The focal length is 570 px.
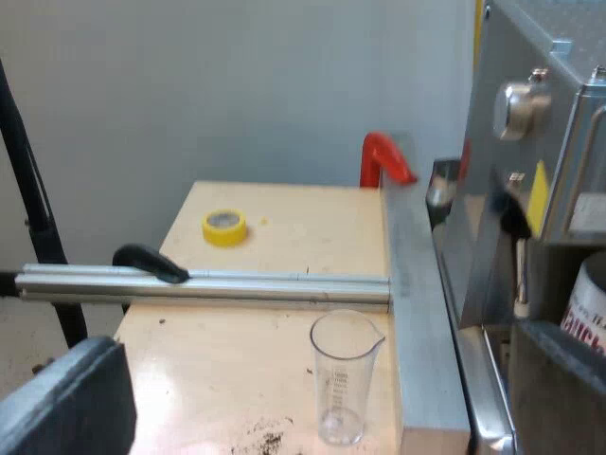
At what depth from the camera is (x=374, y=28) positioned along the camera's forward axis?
0.903 m

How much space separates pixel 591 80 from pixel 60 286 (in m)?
0.560

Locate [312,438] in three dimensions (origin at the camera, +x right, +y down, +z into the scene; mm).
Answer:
(2, 170, 499)

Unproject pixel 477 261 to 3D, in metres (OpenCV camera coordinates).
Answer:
(0.144, 0.017, 0.496)

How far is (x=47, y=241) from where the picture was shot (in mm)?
808

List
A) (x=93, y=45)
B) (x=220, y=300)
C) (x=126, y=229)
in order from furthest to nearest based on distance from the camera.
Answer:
(x=126, y=229)
(x=93, y=45)
(x=220, y=300)

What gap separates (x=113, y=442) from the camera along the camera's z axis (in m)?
0.109

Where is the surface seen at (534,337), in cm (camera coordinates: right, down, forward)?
(4.1, 1.8, 10.7)

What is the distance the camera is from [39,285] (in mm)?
642

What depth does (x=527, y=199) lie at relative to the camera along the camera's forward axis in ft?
1.205

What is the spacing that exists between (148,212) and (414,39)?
0.591 meters

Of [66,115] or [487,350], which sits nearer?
[487,350]

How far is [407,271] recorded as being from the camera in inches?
24.10

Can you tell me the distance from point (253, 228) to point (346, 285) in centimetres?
19.4

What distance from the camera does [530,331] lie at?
0.358 feet

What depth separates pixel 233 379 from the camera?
0.555 meters

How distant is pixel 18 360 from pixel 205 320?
1104mm

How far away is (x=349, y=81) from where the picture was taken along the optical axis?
37.41 inches

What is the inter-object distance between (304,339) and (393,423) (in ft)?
0.433

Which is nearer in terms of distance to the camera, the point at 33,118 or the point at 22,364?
the point at 33,118

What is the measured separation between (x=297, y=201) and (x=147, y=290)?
0.274m

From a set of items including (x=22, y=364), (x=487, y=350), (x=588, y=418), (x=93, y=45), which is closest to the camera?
(x=588, y=418)

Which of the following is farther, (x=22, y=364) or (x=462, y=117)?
(x=22, y=364)
